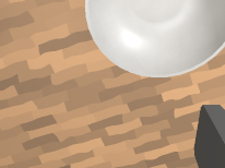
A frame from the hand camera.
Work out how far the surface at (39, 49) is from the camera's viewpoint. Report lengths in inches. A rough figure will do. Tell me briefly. The z-distance from the camera to the surface at (39, 49) is 15 inches.
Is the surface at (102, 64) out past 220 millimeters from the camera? Yes
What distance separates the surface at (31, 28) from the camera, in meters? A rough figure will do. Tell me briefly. Seen from the camera, the surface at (31, 28) lies at a depth of 0.37 meters.
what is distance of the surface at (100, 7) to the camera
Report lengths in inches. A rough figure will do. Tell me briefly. The surface at (100, 7) has a depth from the camera of 13 inches.
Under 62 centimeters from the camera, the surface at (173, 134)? Yes
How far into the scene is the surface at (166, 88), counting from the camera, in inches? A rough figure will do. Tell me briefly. Looking through the camera, the surface at (166, 88) is about 16 inches away.
